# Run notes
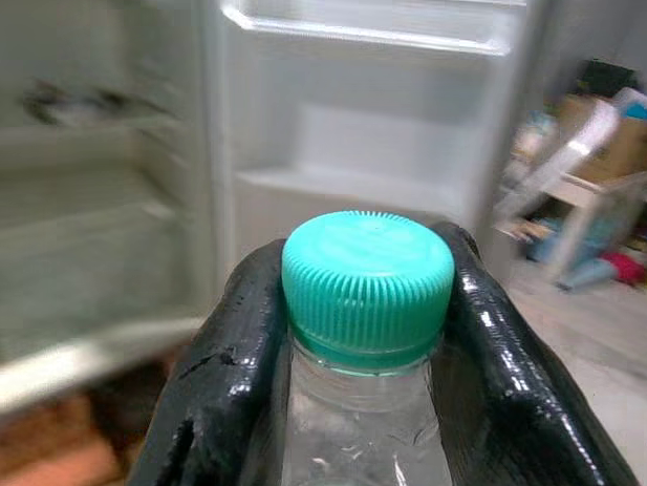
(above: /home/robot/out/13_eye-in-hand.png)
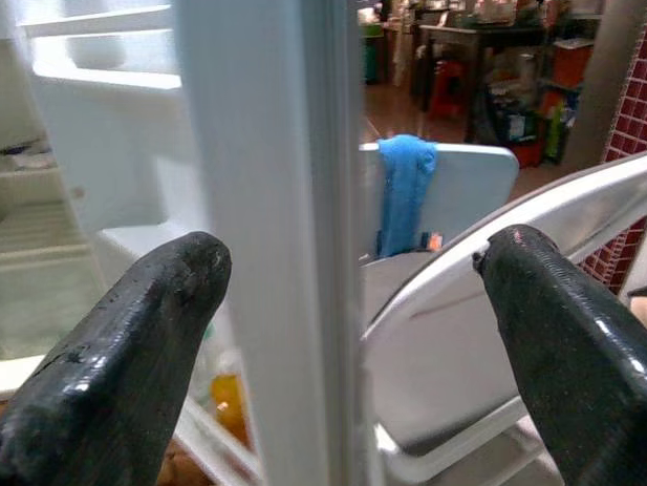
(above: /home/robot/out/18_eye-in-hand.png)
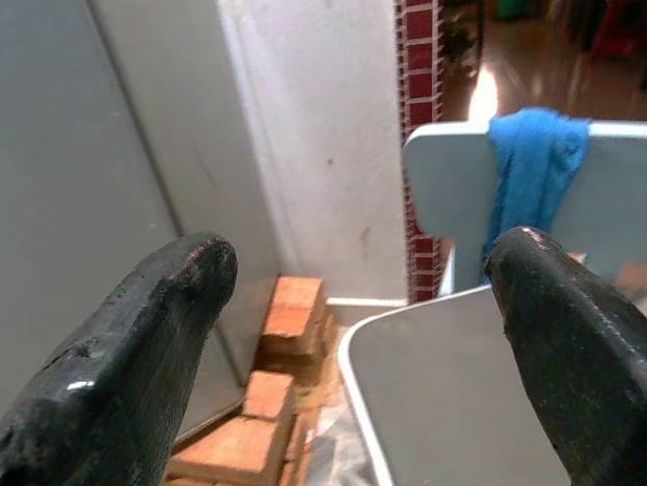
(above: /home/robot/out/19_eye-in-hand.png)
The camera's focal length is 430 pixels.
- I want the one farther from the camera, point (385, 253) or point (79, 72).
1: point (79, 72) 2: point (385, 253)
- 2
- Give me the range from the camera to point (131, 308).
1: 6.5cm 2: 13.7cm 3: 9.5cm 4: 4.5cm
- 1
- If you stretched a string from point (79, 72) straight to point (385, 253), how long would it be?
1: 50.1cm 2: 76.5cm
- 2
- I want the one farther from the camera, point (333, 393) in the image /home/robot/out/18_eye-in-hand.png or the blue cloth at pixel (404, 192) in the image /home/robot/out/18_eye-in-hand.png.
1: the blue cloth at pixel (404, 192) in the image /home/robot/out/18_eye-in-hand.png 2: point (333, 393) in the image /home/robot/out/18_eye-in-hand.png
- 1
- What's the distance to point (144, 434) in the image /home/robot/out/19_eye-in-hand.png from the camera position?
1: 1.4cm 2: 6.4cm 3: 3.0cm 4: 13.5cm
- 2
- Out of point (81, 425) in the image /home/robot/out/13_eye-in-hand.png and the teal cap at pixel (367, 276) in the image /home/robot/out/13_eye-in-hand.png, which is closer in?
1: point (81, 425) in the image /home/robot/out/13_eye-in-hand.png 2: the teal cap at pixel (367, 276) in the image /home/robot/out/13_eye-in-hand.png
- 2
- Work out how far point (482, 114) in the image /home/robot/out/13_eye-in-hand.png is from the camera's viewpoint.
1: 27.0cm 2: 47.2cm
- 2
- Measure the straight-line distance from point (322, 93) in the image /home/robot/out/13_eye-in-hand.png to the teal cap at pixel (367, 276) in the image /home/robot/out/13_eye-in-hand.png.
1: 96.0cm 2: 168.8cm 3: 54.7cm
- 3
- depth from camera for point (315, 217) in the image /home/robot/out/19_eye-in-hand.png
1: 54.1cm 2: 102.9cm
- 2
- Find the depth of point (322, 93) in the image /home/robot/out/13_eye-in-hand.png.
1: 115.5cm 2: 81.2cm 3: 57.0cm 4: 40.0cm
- 3
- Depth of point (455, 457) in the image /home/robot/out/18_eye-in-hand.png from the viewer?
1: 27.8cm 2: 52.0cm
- 2
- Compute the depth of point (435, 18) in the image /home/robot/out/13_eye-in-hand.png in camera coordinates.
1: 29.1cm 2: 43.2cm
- 2
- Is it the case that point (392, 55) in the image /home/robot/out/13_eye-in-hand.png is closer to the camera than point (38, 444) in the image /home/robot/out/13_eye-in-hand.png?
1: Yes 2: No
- 1
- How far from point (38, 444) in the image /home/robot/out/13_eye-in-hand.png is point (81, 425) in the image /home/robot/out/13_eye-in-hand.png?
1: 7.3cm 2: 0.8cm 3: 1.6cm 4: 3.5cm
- 1
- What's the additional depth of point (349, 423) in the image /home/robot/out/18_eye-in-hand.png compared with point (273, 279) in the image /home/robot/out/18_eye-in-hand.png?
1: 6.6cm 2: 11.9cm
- 2
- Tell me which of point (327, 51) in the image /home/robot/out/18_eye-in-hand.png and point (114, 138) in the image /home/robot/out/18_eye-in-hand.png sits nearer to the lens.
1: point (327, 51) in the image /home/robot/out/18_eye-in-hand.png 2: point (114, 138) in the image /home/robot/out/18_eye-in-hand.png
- 1
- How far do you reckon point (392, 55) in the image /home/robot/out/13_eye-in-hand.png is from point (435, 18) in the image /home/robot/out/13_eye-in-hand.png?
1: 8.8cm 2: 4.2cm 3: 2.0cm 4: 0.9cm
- 1
